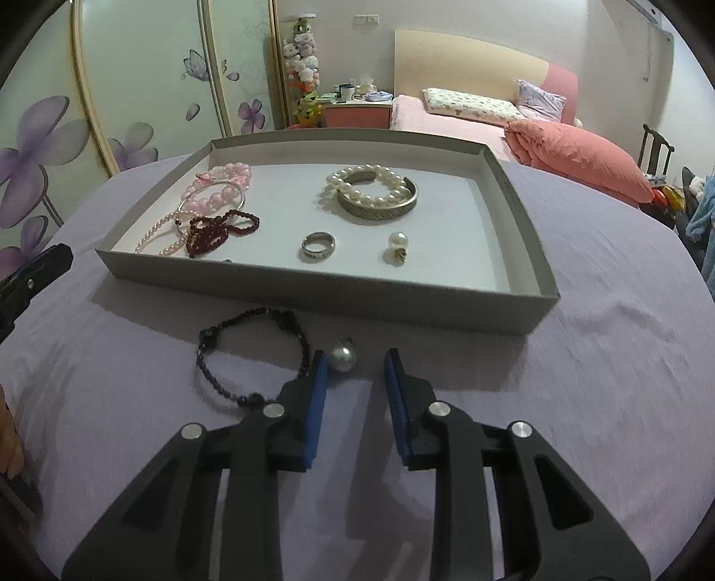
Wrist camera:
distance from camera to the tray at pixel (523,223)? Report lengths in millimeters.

Around 156 mm.

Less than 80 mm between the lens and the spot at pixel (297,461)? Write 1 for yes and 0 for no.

1

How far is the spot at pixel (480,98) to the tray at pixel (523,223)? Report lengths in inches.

~74.9 in

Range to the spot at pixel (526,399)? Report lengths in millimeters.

Approximately 112 mm.

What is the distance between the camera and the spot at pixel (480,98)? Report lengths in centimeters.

Somewhere near 138.2 cm.

